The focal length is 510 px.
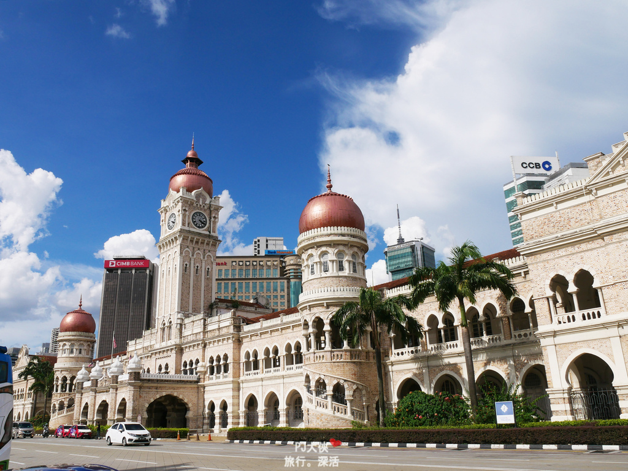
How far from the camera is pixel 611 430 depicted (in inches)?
635

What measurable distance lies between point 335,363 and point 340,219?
29.5 ft

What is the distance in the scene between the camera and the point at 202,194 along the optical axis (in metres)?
54.3

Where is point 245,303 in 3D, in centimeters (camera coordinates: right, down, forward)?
(-755, 755, 5631)

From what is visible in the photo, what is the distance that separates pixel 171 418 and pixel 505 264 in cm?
3202

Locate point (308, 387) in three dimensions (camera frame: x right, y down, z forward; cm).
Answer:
(-31, 917, 3081)

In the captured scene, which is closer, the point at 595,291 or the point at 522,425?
the point at 522,425

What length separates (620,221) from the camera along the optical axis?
2058 cm

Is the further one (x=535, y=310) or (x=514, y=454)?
(x=535, y=310)

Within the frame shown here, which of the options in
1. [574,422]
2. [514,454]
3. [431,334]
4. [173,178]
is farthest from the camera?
[173,178]

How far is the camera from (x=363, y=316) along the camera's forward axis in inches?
1078

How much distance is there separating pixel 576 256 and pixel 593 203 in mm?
2410

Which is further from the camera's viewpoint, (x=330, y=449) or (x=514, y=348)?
(x=514, y=348)

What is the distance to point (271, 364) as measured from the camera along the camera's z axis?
3894 centimetres

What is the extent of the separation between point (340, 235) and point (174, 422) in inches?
962

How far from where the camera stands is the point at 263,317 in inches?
1697

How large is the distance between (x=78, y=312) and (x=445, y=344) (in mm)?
55705

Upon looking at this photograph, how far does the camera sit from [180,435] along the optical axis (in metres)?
36.3

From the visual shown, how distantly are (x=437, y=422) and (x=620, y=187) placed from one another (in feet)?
43.4

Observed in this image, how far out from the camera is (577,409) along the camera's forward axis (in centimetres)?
2100

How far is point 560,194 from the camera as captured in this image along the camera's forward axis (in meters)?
23.0

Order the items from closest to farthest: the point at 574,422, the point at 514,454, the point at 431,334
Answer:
the point at 514,454
the point at 574,422
the point at 431,334

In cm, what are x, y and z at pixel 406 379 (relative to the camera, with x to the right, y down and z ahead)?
(560, 870, 3073)
